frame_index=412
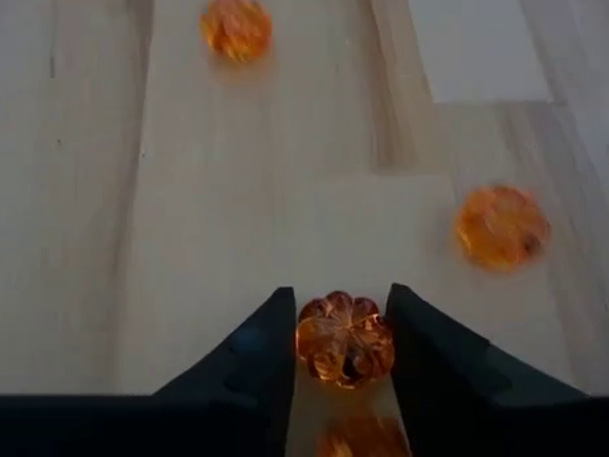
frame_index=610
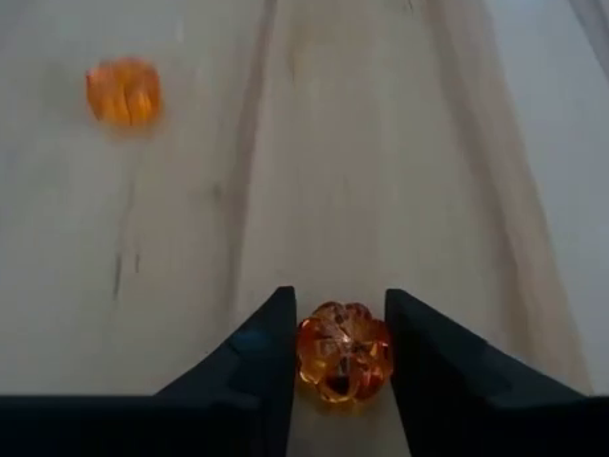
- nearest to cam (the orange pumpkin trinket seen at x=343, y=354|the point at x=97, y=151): The orange pumpkin trinket seen at x=343, y=354.
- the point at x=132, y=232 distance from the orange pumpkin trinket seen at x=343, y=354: 61 mm.
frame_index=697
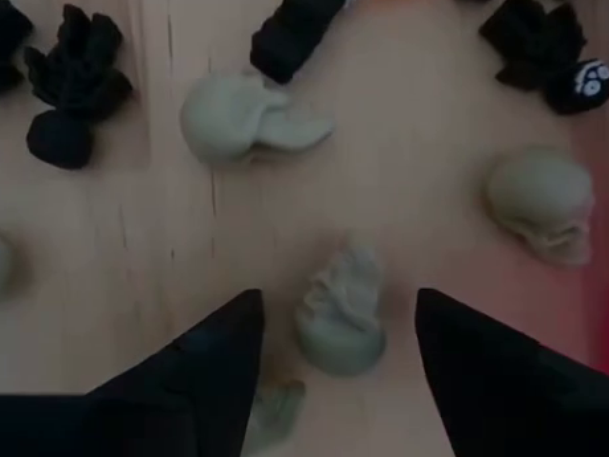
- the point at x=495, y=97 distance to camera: 113 mm.
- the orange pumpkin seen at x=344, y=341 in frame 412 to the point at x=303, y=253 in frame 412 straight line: 28 mm.
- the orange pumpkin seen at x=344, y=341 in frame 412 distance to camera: 90 mm.
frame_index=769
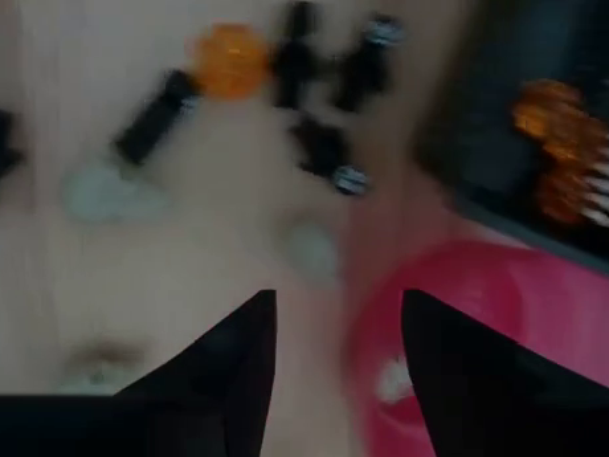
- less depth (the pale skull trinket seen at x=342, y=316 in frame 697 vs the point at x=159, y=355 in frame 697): The point at x=159, y=355 in frame 697.
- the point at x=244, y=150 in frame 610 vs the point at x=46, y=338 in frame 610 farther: The point at x=244, y=150 in frame 610.
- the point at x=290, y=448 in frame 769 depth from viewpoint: 195 mm.
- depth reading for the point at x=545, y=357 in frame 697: 70 mm.
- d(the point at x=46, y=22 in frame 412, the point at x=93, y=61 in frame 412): 23 mm.
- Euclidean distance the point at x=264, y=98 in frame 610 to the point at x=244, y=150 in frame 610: 22 mm.
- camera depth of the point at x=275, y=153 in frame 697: 103 mm.
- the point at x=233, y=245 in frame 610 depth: 110 mm.
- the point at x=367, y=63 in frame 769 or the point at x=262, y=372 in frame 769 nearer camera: The point at x=262, y=372 in frame 769.
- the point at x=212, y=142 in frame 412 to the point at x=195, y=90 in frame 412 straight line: 19 mm.
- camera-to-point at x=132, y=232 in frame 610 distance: 109 mm.
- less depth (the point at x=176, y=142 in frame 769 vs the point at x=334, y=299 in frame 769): The point at x=176, y=142 in frame 769.
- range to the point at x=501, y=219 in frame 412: 114 mm.
